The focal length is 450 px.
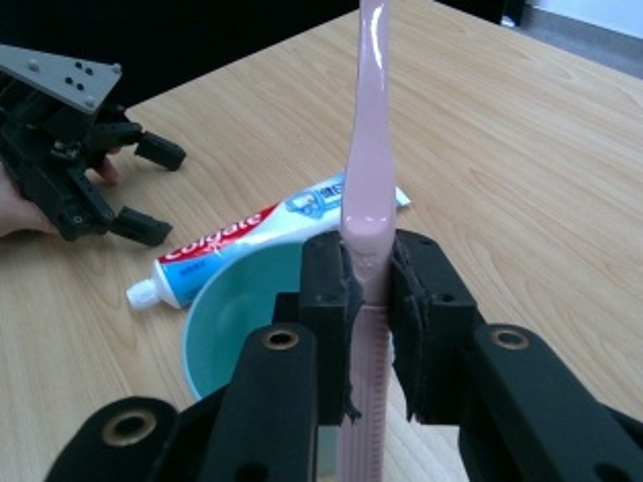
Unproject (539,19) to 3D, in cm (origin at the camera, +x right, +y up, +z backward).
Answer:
(86.3, 87.5, -173.0)

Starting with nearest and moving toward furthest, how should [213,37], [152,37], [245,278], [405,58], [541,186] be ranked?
[245,278] → [541,186] → [405,58] → [152,37] → [213,37]

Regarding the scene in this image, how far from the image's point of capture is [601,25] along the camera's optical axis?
1.565m

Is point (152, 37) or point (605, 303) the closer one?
point (605, 303)

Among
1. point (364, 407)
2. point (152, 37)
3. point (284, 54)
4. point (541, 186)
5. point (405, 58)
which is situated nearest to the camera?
point (364, 407)

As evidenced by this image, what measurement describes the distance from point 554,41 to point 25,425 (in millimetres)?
2012

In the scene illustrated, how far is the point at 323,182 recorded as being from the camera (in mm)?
349

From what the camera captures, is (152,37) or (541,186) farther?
(152,37)

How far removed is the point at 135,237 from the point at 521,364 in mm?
327

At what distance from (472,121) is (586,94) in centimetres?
11.4

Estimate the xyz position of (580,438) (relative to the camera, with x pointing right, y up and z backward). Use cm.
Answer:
(3.0, -2.3, -5.0)

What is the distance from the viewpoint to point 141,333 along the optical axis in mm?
305

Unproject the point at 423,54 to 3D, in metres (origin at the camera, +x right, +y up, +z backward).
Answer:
(0.114, 0.209, -0.493)

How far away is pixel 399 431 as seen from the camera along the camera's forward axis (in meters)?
0.242

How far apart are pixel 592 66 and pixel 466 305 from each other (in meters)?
0.482

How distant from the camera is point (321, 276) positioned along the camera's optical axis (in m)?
0.083

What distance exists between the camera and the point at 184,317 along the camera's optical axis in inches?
12.18

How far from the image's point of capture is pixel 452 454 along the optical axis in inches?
9.09

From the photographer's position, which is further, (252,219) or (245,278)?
(252,219)

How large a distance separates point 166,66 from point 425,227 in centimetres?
72.8

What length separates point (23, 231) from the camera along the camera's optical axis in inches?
15.29

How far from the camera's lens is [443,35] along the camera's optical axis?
1.684 feet

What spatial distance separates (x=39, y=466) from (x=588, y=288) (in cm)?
35.1
